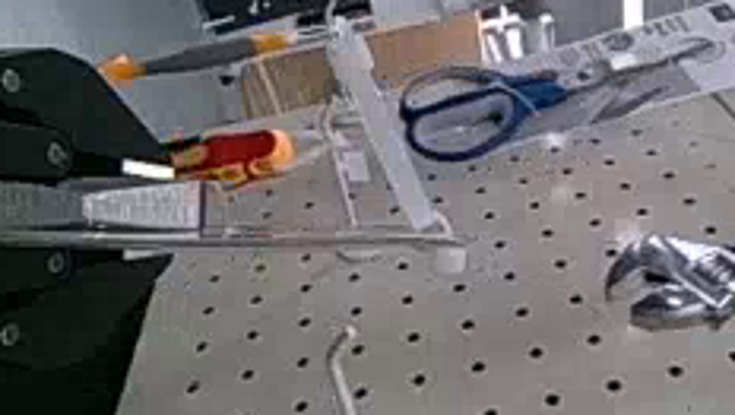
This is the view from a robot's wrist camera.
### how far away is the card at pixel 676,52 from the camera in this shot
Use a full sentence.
The card at pixel 676,52 has a depth from the camera of 35.8 cm.

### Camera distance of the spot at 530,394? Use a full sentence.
The depth of the spot at 530,394 is 30.6 cm.

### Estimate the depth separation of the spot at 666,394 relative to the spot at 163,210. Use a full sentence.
The range offset of the spot at 666,394 beyond the spot at 163,210 is 15.4 cm.

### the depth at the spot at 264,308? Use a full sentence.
The range from the camera to the spot at 264,308 is 40.2 cm.

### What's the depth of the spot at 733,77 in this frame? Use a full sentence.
The depth of the spot at 733,77 is 33.4 cm.

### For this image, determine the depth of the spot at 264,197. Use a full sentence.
Seen from the camera, the spot at 264,197 lies at a depth of 50.1 cm.

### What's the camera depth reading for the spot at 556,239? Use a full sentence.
The camera sees the spot at 556,239 at a depth of 38.9 cm.

